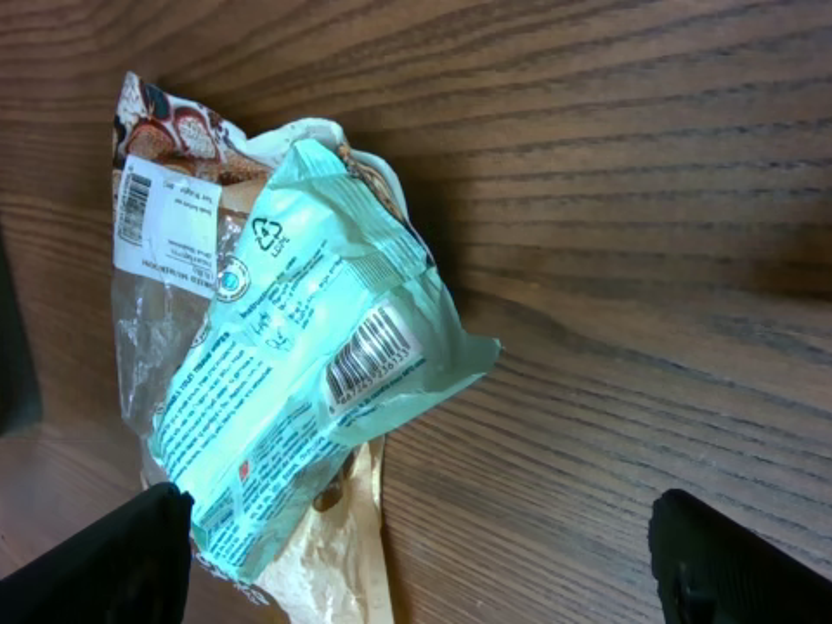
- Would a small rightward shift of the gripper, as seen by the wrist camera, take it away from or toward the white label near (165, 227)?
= away from
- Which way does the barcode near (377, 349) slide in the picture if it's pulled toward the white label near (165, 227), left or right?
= left
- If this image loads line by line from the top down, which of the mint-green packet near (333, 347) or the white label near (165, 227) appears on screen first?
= the white label
